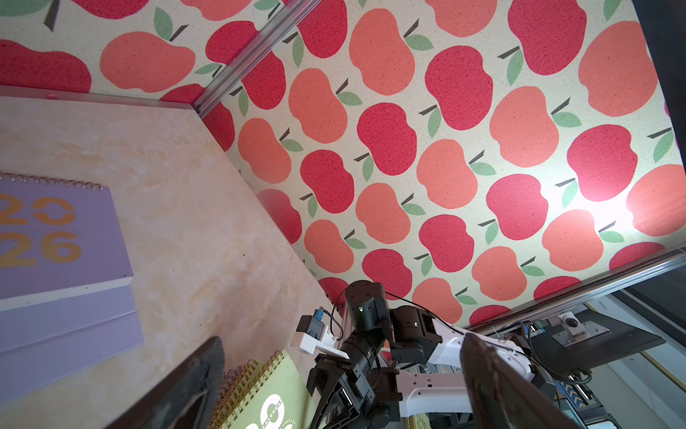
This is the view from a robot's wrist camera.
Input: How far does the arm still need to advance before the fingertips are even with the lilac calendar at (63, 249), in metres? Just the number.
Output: 0.167
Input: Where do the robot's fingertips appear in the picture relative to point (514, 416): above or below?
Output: above
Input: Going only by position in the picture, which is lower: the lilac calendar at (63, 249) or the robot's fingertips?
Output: the robot's fingertips
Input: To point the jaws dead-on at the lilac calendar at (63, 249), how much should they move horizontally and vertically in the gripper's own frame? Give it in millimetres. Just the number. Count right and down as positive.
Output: -321, 76
